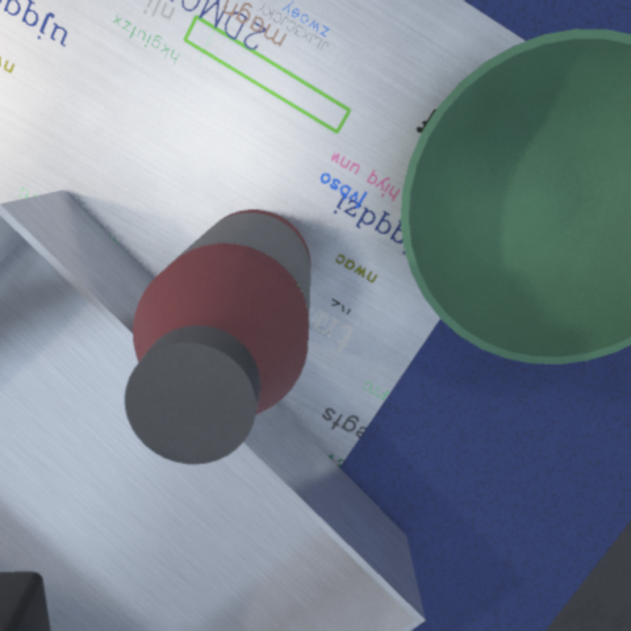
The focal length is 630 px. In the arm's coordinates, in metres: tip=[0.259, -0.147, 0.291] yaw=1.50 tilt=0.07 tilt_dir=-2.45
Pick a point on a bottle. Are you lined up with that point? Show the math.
Bottle: at (207, 359)
Going straight down, the gripper lands at: (325, 308)
Gap right in the image ≈ -0.029 m
Gap up in the image ≈ 0.030 m (measured in the arm's xy plane; from this camera angle, the point appears below the landing spot)
Image right, in the arm's axes = (cos(yaw), sin(yaw)) = (cos(1.50), sin(1.50)) = (0.071, 0.997)
Image up, in the arm's axes = (-sin(yaw), cos(yaw)) = (-0.997, 0.071)
Move = gap right × image right + gap up × image up = -0.029 × (0.071, 0.997) + 0.030 × (-0.997, 0.071) = (-0.032, -0.027) m
New position = tip + move = (0.259, -0.147) + (-0.032, -0.027) = (0.227, -0.174) m
Length of the move = √((-0.032)² + (-0.027)²) = 0.042 m
Lined up (within 0.02 m)? 0.042 ≥ 0.02, so no
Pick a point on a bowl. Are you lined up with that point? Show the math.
Bowl: at (564, 197)
Going straight down, the gripper lands at: (325, 308)
Gap right in the image ≈ 0.103 m
Gap up in the image ≈ 0.052 m
Image right, in the arm's axes = (cos(yaw), sin(yaw)) = (cos(1.50), sin(1.50)) = (0.071, 0.997)
Image up, in the arm's axes = (-sin(yaw), cos(yaw)) = (-0.997, 0.071)
Move = gap right × image right + gap up × image up = 0.103 × (0.071, 0.997) + 0.052 × (-0.997, 0.071) = (-0.045, 0.106) m
New position = tip + move = (0.259, -0.147) + (-0.045, 0.106) = (0.214, -0.041) m
Length of the move = √((-0.045)² + 0.106²) = 0.115 m
Lined up (within 0.02 m)? 0.115 ≥ 0.02, so no
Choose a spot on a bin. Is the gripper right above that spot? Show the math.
Bin: at (71, 476)
Going straight down, the gripper lands at: (325, 308)
Gap right in the image ≈ -0.128 m
Gap up in the image ≈ -0.090 m
Image right, in the arm's axes = (cos(yaw), sin(yaw)) = (cos(1.50), sin(1.50)) = (0.071, 0.997)
Image up, in the arm's axes = (-sin(yaw), cos(yaw)) = (-0.997, 0.071)
Move = gap right × image right + gap up × image up = -0.128 × (0.071, 0.997) + (-0.090) × (-0.997, 0.071) = (0.081, -0.134) m
New position = tip + move = (0.259, -0.147) + (0.081, -0.134) = (0.340, -0.281) m
Length of the move = √(0.081² + (-0.134)²) = 0.157 m
Lined up (within 0.02 m)? 0.157 ≥ 0.02, so no
